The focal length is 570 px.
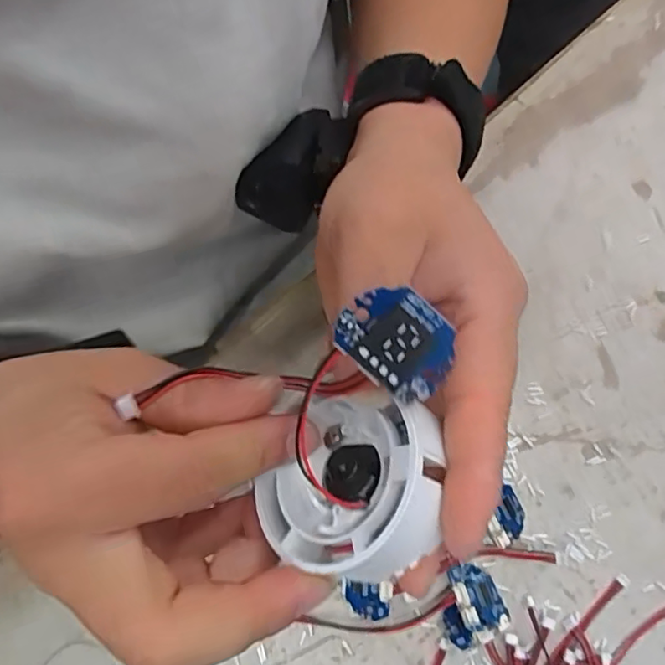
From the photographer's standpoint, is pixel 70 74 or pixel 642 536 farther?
pixel 642 536

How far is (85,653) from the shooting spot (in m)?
0.258

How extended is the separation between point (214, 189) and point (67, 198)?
5.3 centimetres

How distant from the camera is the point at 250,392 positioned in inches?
6.07

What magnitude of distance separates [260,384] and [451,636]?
0.574 ft

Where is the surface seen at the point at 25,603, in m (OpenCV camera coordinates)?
(-0.140, 0.124, 0.263)

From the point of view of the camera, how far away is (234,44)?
7.70 inches

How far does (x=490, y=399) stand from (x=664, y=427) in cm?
19.0

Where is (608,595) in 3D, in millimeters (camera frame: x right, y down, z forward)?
(128, 122, 267)

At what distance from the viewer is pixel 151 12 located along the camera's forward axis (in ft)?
0.598

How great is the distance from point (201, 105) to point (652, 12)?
30.2cm

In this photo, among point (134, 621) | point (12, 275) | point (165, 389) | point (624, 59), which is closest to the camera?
point (134, 621)

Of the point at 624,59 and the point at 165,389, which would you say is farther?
the point at 624,59

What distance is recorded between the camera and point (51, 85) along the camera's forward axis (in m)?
0.182

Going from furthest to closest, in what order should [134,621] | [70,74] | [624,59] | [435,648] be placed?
1. [624,59]
2. [435,648]
3. [70,74]
4. [134,621]

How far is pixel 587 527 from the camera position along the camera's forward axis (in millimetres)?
275

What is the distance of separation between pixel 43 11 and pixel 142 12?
0.029m

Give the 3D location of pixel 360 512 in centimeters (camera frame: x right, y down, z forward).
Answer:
(0.7, 4.8, 15.4)

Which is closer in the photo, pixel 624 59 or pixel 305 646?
pixel 305 646

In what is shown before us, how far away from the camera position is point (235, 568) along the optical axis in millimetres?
158

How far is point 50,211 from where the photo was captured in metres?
0.202

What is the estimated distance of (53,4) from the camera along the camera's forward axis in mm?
173

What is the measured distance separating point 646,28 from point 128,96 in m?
0.316
